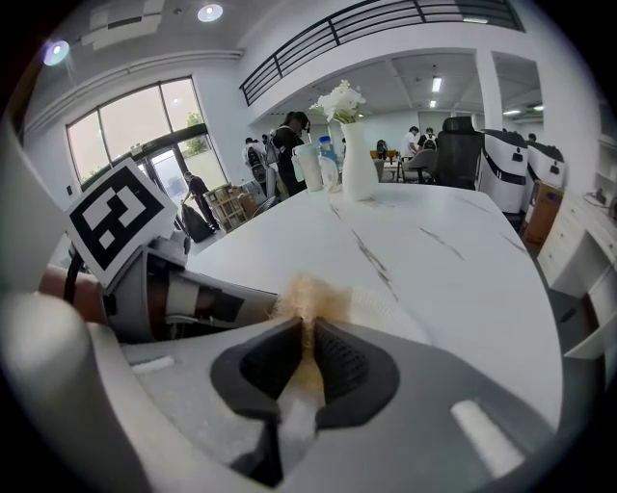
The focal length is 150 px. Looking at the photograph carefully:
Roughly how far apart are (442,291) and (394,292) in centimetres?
5.9

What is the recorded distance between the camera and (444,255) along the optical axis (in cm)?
16.5

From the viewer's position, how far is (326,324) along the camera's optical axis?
0.094 metres

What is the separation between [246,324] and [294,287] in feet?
0.171

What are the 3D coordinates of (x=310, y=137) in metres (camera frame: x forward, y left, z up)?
(4.225, -0.022, 3.638)

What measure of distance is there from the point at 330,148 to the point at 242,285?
482 millimetres

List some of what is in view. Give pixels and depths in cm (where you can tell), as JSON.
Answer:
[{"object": "office chair", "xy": [457, 148]}, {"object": "tan scrubber", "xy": [303, 294], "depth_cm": 11.6}, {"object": "plate", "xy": [394, 313], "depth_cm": 12.8}]

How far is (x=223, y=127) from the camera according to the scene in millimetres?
2822

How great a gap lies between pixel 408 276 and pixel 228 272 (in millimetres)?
302

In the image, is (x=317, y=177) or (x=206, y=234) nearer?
(x=317, y=177)

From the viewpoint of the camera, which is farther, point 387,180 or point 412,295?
point 387,180

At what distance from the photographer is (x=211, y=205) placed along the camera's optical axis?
8.048 feet

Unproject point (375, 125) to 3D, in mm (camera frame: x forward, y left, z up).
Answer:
(4174, -2399, 4403)

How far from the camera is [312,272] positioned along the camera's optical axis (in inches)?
8.26

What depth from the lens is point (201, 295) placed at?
3.50 inches

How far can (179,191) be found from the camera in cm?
273.9

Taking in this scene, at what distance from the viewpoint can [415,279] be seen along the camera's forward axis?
0.153m

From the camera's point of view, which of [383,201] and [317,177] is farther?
[317,177]
